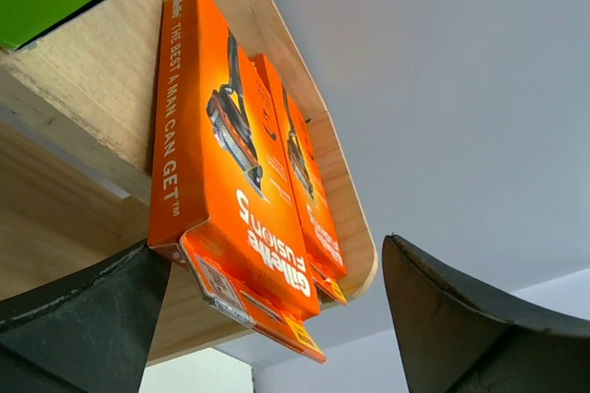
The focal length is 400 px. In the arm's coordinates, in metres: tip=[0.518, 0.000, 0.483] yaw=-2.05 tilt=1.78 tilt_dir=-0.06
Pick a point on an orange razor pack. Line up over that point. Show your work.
Orange razor pack: pixel (223, 220)
Where the gripper would land: (256, 249)
Offset right in the picture: about -0.020 m
Offset up in the picture: about -0.011 m (measured in the arm's xy plane; from this camera angle, the point appears above the landing spot)
Picture right, in the arm's axes = (cos(yaw), sin(yaw)) = (cos(-2.05), sin(-2.05)) = (-0.461, -0.887)
Picture up, in the arm's axes = (-sin(yaw), cos(yaw)) = (0.887, -0.461)
Move = offset right * picture right + offset up * picture up = -0.020 * (-0.461, -0.887) + (-0.011) * (0.887, -0.461) = (-0.001, 0.023) m
New position = tip + move = (0.518, 0.000) + (-0.001, 0.023) = (0.517, 0.023) m
Distance to move = sqrt((-0.001)^2 + 0.023^2) = 0.023 m
Already lined up (within 0.02 m)? 0.023 >= 0.02, so no
